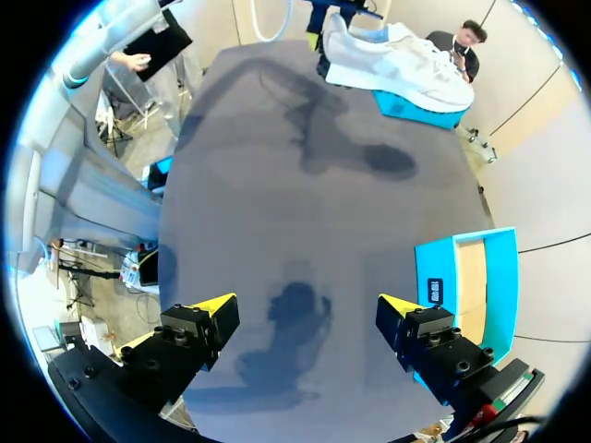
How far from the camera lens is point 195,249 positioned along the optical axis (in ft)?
1.306

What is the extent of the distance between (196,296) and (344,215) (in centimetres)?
39.3

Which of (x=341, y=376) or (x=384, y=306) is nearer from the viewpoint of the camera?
(x=384, y=306)

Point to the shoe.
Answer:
(397, 57)

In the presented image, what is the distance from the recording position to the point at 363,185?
0.447 metres

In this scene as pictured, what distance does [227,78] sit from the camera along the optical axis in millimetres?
528

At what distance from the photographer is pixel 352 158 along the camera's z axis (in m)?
0.463

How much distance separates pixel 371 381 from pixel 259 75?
1006mm

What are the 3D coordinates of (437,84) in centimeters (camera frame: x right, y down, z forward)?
(19.8, -22.0, 18.7)

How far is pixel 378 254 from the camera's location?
0.414 m

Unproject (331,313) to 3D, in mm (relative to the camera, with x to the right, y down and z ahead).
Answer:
(50, 184, 384)

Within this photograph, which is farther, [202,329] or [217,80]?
[217,80]

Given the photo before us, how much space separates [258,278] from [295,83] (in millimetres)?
607

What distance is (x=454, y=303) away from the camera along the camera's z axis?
0.264 meters

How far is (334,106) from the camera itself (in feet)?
1.645

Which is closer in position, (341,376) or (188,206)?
(341,376)

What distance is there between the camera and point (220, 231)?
411 millimetres

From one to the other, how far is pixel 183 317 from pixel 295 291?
0.339 meters
